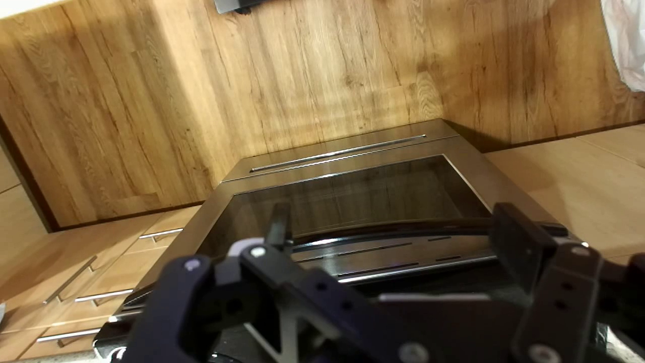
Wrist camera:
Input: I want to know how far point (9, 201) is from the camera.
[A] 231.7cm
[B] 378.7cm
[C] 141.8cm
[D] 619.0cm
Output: [C] 141.8cm
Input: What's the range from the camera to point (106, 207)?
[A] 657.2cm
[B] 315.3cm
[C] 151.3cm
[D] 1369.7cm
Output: [C] 151.3cm
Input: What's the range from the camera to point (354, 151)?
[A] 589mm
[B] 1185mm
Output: [B] 1185mm
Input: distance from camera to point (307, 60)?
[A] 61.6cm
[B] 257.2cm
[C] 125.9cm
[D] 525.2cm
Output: [C] 125.9cm
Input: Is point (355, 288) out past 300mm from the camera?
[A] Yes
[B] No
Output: [A] Yes
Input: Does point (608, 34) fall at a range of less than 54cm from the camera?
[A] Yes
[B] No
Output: [B] No
